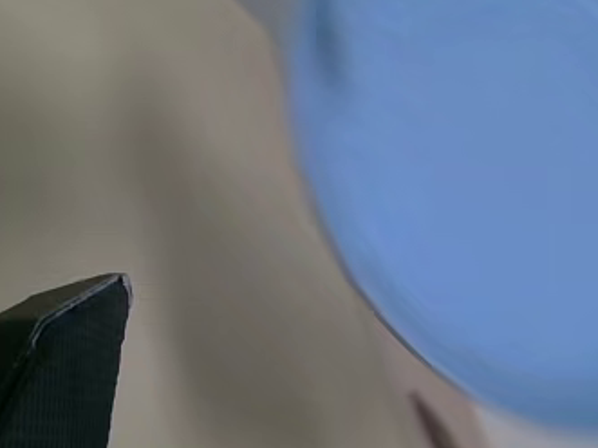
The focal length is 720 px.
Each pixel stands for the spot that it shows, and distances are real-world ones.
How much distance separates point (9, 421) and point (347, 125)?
0.170 meters

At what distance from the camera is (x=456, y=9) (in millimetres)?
244

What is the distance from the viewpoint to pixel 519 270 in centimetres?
22.4

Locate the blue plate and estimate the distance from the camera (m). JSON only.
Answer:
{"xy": [551, 127], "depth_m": 0.245}

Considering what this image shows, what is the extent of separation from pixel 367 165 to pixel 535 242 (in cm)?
6.1

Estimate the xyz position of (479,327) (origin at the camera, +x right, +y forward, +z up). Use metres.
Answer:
(0.054, 0.211, -0.031)

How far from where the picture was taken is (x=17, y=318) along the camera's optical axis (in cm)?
7.6

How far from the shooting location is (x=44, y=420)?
0.233 feet

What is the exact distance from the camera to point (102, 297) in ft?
0.297

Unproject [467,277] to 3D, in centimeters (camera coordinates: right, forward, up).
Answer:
(5.1, 21.7, -1.6)

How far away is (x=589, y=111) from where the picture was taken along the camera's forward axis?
0.819 feet

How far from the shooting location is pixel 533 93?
24.6 centimetres

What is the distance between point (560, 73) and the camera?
250 mm
